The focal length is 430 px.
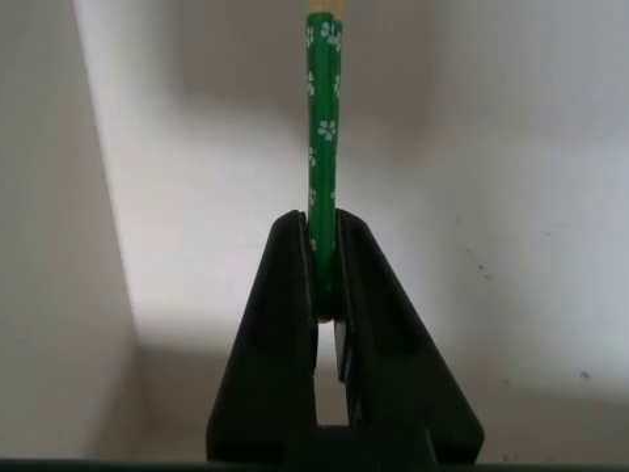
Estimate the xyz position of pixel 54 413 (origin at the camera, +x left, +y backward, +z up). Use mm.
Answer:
(98, -154, -67)

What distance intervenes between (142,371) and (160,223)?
0.272ft

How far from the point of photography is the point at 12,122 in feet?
0.406

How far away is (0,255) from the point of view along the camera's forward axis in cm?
12.4

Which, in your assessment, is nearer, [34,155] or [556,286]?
[34,155]

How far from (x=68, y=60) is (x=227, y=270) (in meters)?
0.103

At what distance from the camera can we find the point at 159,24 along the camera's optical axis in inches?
6.07

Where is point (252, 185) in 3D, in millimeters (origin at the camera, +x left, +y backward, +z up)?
(26, -179, 21)

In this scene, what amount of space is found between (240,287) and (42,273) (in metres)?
0.083

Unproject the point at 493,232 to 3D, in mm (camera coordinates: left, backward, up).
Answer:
(-74, -183, 1)

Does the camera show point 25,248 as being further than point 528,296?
No

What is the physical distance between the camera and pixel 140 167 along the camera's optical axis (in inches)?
6.93

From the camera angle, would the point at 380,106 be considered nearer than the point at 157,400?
Yes

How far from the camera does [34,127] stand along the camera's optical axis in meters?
0.133

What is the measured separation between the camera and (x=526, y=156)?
0.171 m

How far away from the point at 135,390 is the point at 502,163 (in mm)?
198

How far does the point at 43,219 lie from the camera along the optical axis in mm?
140

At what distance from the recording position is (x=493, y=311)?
196 millimetres

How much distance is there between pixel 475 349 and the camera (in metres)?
0.204

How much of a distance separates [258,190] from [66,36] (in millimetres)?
88

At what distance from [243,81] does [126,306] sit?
115 mm
